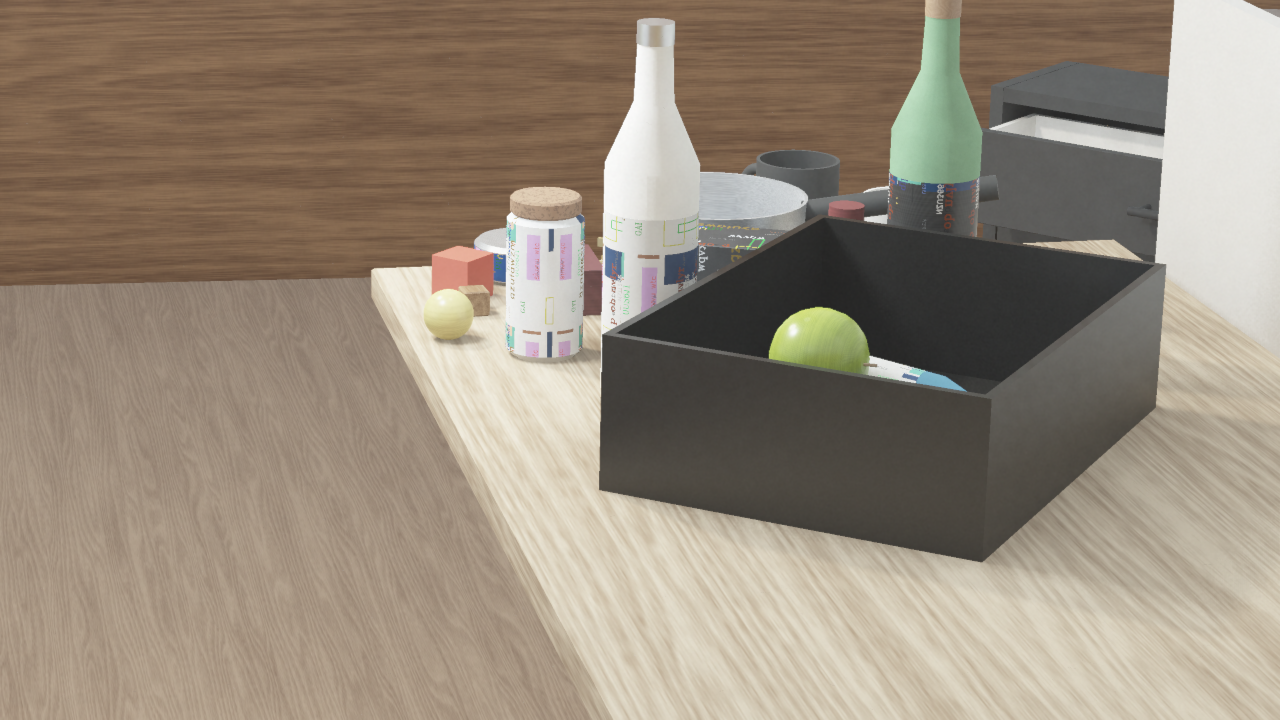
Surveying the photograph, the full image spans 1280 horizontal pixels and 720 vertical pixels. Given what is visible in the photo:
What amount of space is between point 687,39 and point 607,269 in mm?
3098

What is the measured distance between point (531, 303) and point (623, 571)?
1.580ft

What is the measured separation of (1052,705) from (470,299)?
0.912 metres

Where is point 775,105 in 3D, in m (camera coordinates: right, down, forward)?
(0.242, -0.454, 5.642)

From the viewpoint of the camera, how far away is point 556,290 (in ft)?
8.546

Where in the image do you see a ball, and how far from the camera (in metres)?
(448, 314), 2.658 metres

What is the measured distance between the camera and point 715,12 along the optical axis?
5.573 meters

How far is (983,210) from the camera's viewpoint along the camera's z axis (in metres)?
3.842

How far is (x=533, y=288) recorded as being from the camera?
260.4 centimetres

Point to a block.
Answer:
(462, 269)

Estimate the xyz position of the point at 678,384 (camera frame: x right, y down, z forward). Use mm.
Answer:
(28, 18, 2277)

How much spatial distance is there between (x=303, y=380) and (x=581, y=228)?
2.481 metres

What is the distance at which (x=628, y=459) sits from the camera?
7.586 ft

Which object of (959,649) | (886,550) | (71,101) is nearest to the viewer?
(959,649)

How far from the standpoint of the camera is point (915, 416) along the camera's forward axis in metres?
2.199

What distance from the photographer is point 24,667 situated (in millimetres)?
3906

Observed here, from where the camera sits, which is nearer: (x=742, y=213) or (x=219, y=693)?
(x=742, y=213)

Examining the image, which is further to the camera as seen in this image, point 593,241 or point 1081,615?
point 593,241

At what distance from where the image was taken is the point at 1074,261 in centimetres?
254.0
